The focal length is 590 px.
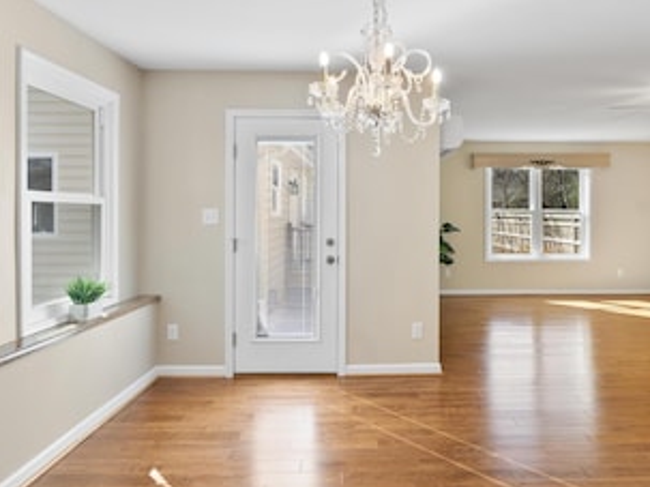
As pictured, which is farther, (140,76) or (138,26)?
(140,76)

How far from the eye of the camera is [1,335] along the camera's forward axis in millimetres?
2958

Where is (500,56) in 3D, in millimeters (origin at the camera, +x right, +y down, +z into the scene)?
(1240, -1308, 3967)

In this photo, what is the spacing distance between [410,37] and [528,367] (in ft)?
9.37

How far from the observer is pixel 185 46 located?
153 inches

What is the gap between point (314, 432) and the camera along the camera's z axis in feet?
11.6

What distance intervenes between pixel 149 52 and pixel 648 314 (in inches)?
250

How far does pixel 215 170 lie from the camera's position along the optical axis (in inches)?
180

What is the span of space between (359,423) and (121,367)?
64.0 inches

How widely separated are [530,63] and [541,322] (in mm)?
3516

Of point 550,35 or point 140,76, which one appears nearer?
point 550,35

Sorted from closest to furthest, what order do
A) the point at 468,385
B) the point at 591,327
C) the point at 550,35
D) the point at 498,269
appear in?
the point at 550,35, the point at 468,385, the point at 591,327, the point at 498,269

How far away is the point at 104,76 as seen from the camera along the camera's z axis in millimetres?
3948

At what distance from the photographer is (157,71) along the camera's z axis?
4581 mm

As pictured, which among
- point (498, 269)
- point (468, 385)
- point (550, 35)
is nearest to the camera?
point (550, 35)

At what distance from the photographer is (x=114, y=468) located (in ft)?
10.3

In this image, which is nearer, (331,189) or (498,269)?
(331,189)

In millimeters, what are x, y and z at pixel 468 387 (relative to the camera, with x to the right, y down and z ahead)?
(1070, 1044, 4304)

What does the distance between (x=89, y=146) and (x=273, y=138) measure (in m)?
1.29

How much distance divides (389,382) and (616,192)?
19.9ft

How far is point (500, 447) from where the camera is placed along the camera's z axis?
3.22 metres

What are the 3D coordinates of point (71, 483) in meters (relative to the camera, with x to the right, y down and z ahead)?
(-1.18, 1.13, 2.99)

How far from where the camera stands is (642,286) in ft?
28.6
